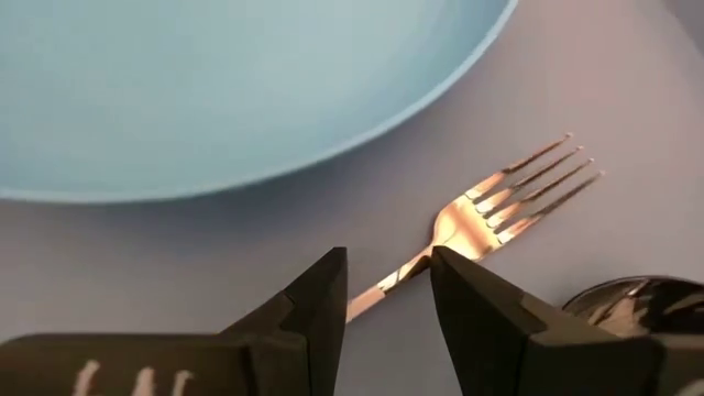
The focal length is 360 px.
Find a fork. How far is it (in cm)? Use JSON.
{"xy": [470, 230], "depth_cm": 11.5}
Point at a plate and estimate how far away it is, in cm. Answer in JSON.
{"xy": [179, 98], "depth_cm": 11.5}
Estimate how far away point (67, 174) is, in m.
0.094
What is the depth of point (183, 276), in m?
0.105
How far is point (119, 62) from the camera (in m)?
0.117
